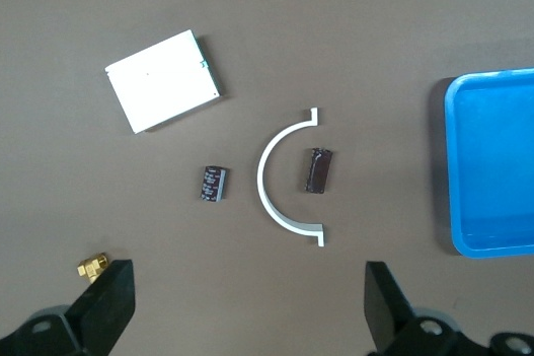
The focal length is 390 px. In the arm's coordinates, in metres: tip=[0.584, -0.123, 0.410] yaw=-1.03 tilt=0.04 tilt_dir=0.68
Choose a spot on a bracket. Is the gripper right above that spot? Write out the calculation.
Bracket: at (261, 180)
Going straight down, the gripper lands at: (269, 163)
Error right in the picture ≈ -0.010 m
Error up in the picture ≈ -0.021 m
Picture right, in the arm's axes = (cos(yaw), sin(yaw)) = (cos(-1.03), sin(-1.03)) = (0.515, -0.857)
Picture up, in the arm's axes = (-sin(yaw), cos(yaw)) = (0.857, 0.515)
Move = error right * picture right + error up * picture up = -0.010 * (0.515, -0.857) + (-0.021) * (0.857, 0.515) = (-0.023, -0.002) m
Target = tip + move = (0.584, -0.123) + (-0.023, -0.002) = (0.561, -0.125) m
Distance to move = sqrt((-0.023)^2 + (-0.002)^2) = 0.023 m
Lined up (within 0.02 m)? 0.023 >= 0.02, so no
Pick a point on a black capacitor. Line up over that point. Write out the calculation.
Black capacitor: at (215, 183)
Going straight down, the gripper lands at: (269, 163)
Error right in the picture ≈ -0.076 m
Error up in the picture ≈ -0.024 m
Picture right, in the arm's axes = (cos(yaw), sin(yaw)) = (cos(-1.03), sin(-1.03)) = (0.515, -0.857)
Picture up, in the arm's axes = (-sin(yaw), cos(yaw)) = (0.857, 0.515)
Move = error right * picture right + error up * picture up = -0.076 * (0.515, -0.857) + (-0.024) * (0.857, 0.515) = (-0.060, 0.053) m
Target = tip + move = (0.584, -0.123) + (-0.060, 0.053) = (0.524, -0.070) m
Distance to move = sqrt((-0.060)^2 + 0.053^2) = 0.080 m
Lined up before the move (within 0.02 m)? 0.080 >= 0.02, so no
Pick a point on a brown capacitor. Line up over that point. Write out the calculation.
Brown capacitor: at (317, 170)
Going straight down, the gripper lands at: (269, 163)
Error right in the picture ≈ 0.068 m
Error up in the picture ≈ -0.009 m
Picture right, in the arm's axes = (cos(yaw), sin(yaw)) = (cos(-1.03), sin(-1.03)) = (0.515, -0.857)
Picture up, in the arm's axes = (-sin(yaw), cos(yaw)) = (0.857, 0.515)
Move = error right * picture right + error up * picture up = 0.068 * (0.515, -0.857) + (-0.009) * (0.857, 0.515) = (0.027, -0.063) m
Target = tip + move = (0.584, -0.123) + (0.027, -0.063) = (0.611, -0.186) m
Distance to move = sqrt(0.027^2 + (-0.063)^2) = 0.069 m
Lined up before the move (within 0.02 m)? 0.069 >= 0.02, so no
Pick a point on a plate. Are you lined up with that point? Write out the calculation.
Plate: at (163, 80)
Going straight down, the gripper lands at: (269, 163)
Error right in the picture ≈ -0.140 m
Error up in the picture ≈ 0.120 m
Picture right, in the arm's axes = (cos(yaw), sin(yaw)) = (cos(-1.03), sin(-1.03)) = (0.515, -0.857)
Picture up, in the arm's axes = (-sin(yaw), cos(yaw)) = (0.857, 0.515)
Move = error right * picture right + error up * picture up = -0.140 * (0.515, -0.857) + 0.120 * (0.857, 0.515) = (0.031, 0.182) m
Target = tip + move = (0.584, -0.123) + (0.031, 0.182) = (0.615, 0.059) m
Distance to move = sqrt(0.031^2 + 0.182^2) = 0.185 m
Lined up (within 0.02 m)? 0.185 >= 0.02, so no
